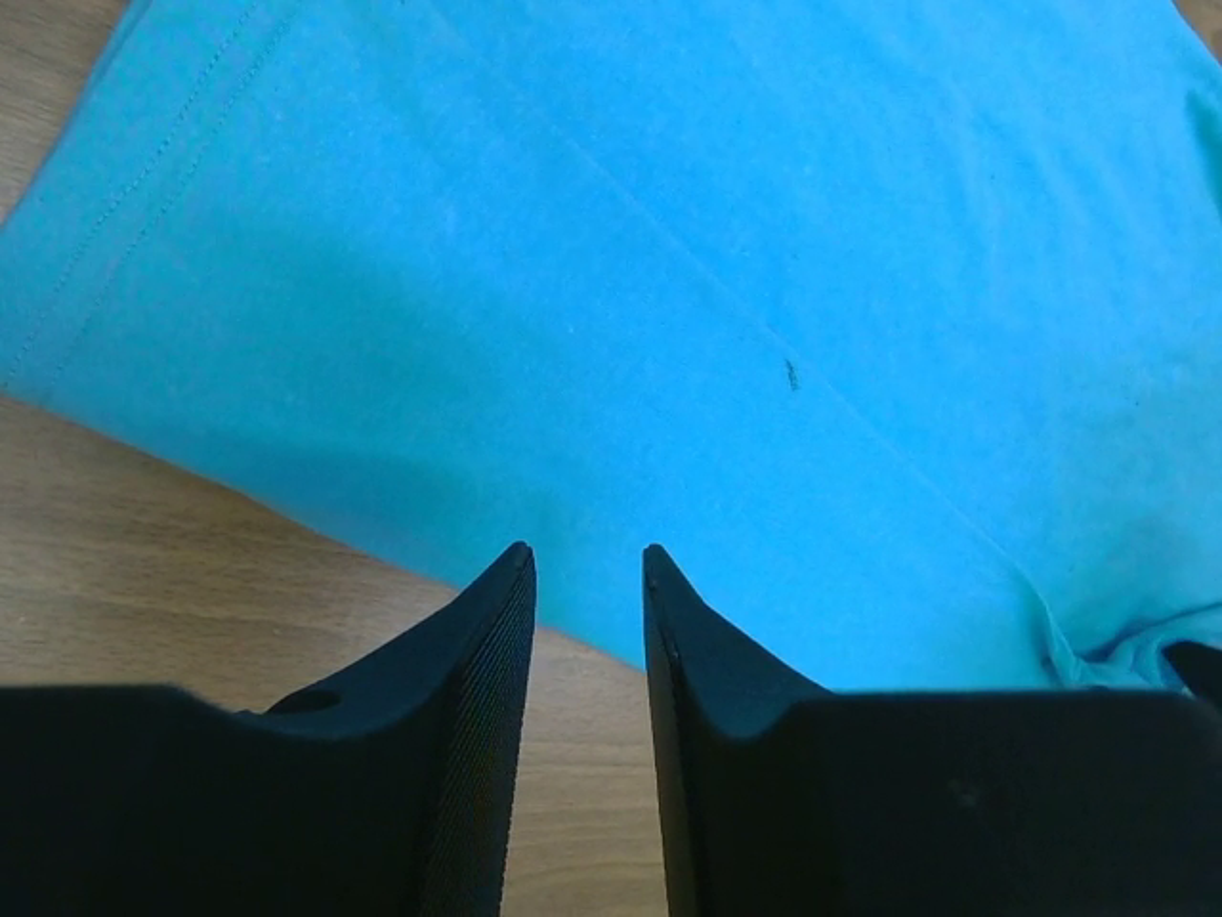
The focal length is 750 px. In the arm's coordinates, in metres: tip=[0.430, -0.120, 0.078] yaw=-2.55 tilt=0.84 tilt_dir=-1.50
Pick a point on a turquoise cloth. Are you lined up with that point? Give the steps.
Turquoise cloth: at (825, 297)
Going straight down, the gripper lands at: (484, 503)
Gap right in the picture ≈ 0.116 m
Gap up in the picture ≈ 0.057 m
Picture right, in the arm's axes = (cos(yaw), sin(yaw)) = (cos(-2.55), sin(-2.55)) = (-0.830, -0.558)
Picture up, in the arm's axes = (-sin(yaw), cos(yaw)) = (0.558, -0.830)
Move = gap right * picture right + gap up * picture up = 0.116 * (-0.830, -0.558) + 0.057 * (0.558, -0.830) = (-0.064, -0.112) m
New position = tip + move = (0.430, -0.120) + (-0.064, -0.112) = (0.366, -0.232) m
Length of the move = sqrt((-0.064)^2 + (-0.112)^2) = 0.129 m
Lined up (within 0.02 m)? 0.129 >= 0.02, so no
